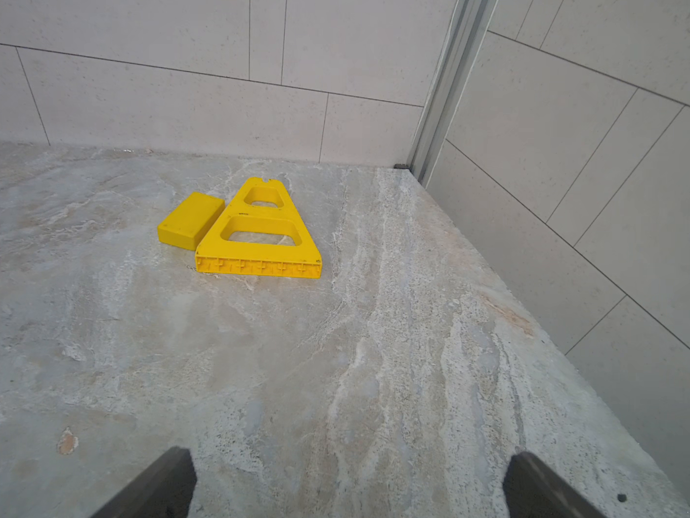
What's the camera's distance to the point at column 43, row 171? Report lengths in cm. It's about 32.8 centimetres away.
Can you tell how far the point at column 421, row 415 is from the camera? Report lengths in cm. That's 20.8 centimetres.
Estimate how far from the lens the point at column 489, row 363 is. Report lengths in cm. 24.9 centimetres or so.
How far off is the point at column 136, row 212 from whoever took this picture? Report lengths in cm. Close to 30.5 centimetres.
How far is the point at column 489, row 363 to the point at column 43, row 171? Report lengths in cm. It's about 44.0 centimetres.
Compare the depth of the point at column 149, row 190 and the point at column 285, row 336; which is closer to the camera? Pretty sure it's the point at column 285, row 336.
